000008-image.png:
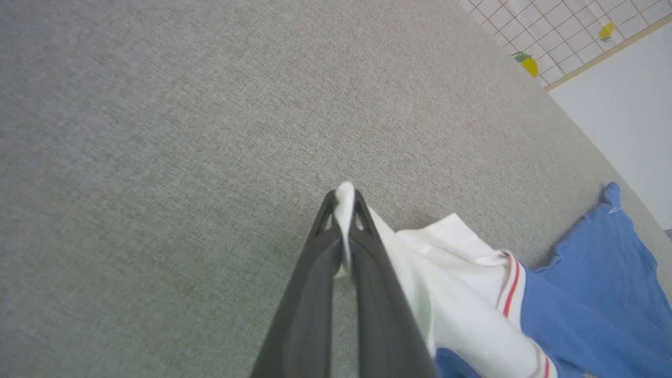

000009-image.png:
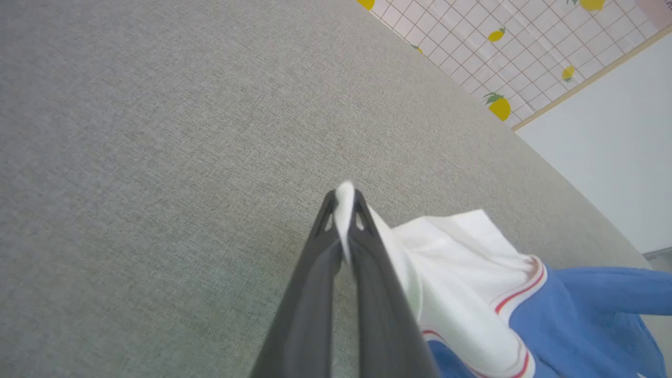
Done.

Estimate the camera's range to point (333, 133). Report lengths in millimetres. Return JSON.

{"value_mm": 205}

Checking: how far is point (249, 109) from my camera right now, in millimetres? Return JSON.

{"value_mm": 181}

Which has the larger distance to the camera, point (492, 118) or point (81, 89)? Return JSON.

{"value": "point (492, 118)"}

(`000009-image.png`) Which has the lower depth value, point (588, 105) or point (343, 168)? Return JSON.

{"value": "point (343, 168)"}

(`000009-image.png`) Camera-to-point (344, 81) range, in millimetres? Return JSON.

{"value_mm": 243}

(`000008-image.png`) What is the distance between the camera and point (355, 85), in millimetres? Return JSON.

{"value_mm": 170}

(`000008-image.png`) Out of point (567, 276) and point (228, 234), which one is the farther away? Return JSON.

{"value": "point (567, 276)"}

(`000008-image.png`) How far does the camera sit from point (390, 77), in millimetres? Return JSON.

{"value_mm": 188}

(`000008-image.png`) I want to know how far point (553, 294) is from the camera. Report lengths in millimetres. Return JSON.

{"value_mm": 180}

